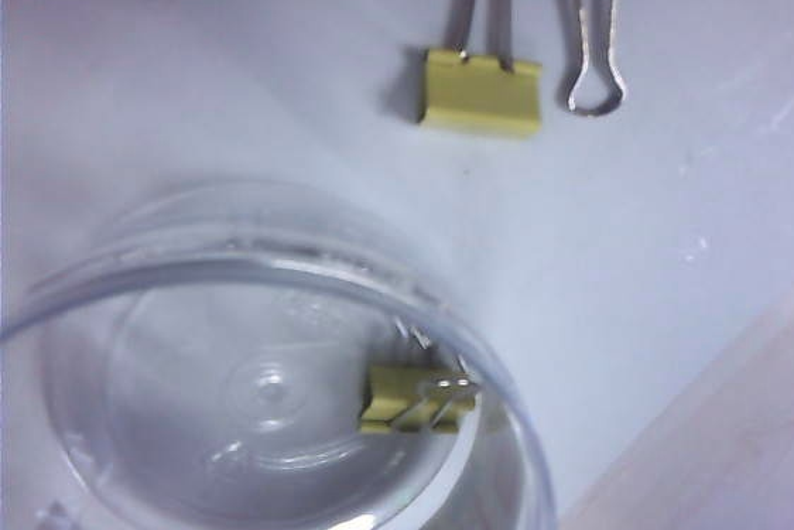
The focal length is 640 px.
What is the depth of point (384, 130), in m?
0.143
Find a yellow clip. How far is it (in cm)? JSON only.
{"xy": [413, 399], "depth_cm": 15.2}
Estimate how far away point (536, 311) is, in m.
0.165
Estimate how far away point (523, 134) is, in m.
0.142
